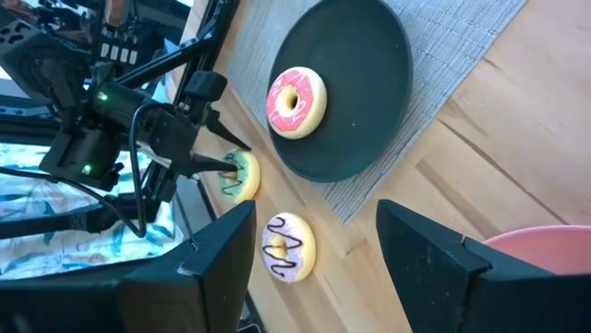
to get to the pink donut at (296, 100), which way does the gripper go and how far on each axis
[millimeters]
9 millimetres left, 3 millimetres up, 268 millimetres forward

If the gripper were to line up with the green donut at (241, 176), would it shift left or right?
left

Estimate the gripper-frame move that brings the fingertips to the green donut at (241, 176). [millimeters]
88 millimetres left, 111 millimetres down, 307 millimetres forward

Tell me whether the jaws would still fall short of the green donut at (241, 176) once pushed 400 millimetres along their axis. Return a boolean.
false

